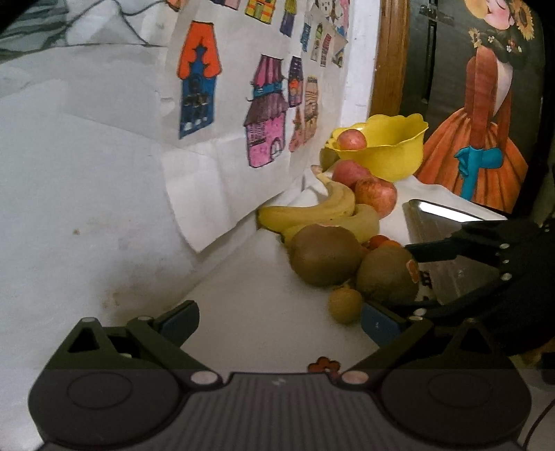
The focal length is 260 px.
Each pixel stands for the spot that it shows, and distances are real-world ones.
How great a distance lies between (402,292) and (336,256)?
0.06 metres

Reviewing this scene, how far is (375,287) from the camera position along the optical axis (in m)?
0.18

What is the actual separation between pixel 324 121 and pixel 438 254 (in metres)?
0.34

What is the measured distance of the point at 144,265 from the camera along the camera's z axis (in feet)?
0.49

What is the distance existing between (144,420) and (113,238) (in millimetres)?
113

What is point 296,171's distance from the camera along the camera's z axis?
359mm

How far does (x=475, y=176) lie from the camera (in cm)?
78.3

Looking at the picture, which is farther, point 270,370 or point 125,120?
point 270,370

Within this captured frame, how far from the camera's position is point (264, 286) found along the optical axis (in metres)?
0.22

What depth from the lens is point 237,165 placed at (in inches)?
8.31

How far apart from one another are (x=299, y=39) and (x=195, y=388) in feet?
1.05

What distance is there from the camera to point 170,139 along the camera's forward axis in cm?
14.0

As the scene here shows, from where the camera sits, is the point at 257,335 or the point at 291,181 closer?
the point at 257,335

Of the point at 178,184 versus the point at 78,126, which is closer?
the point at 78,126

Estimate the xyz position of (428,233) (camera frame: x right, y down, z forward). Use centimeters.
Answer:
(22.4, -0.9, 33.8)

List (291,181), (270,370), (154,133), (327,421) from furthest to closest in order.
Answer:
(291,181) > (270,370) > (154,133) > (327,421)

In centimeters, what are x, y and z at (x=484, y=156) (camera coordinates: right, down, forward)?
(81.1, -33.0, 72.9)

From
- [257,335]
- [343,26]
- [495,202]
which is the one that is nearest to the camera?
[257,335]

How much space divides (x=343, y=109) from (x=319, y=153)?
22.5cm

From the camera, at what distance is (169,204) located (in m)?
0.15

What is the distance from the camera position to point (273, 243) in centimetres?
27.3

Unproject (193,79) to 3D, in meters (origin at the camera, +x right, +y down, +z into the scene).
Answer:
(-0.054, -0.102, 0.135)

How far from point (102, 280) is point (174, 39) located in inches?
5.71
